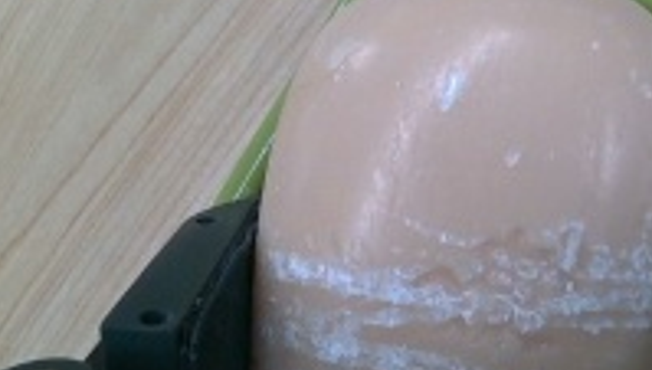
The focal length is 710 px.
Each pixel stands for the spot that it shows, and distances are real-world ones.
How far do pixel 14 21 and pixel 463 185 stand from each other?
0.160 m

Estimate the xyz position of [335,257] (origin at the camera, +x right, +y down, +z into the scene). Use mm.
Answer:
(1, 7, 70)

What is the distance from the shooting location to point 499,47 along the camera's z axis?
0.070m

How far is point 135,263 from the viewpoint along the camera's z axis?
176mm

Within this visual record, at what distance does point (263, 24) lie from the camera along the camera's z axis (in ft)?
0.581

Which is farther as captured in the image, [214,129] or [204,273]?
[214,129]

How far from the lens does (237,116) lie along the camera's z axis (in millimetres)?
175

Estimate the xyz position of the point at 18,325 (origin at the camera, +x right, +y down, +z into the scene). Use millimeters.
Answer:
(-75, 35, 180)

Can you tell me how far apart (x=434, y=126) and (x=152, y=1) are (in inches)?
5.24

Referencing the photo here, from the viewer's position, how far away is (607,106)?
2.67 inches

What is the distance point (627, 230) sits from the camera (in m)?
0.066

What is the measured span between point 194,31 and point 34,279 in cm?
7.2

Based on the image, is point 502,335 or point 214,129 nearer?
point 502,335

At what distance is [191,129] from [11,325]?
0.066 meters

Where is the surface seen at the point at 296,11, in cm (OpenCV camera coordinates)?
(-0.6, -4.1, 17.6)

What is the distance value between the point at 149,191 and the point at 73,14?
0.050 m

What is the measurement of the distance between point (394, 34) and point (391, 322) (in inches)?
1.17

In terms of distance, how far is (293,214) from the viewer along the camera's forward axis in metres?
0.075

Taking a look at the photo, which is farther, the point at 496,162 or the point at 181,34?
the point at 181,34

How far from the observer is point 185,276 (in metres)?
0.076

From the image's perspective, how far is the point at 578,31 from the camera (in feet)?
0.234
